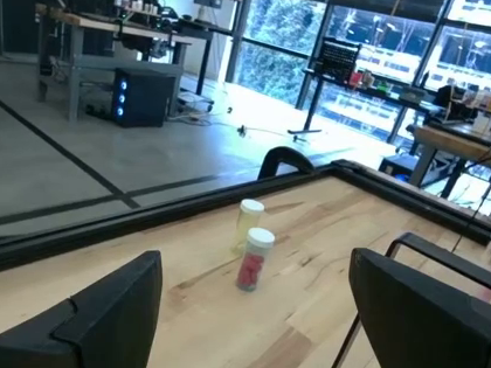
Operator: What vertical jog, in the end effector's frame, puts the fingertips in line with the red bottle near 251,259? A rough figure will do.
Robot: It's 13 centimetres down.
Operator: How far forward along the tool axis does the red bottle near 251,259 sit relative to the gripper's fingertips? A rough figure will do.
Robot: About 24 centimetres along the axis.
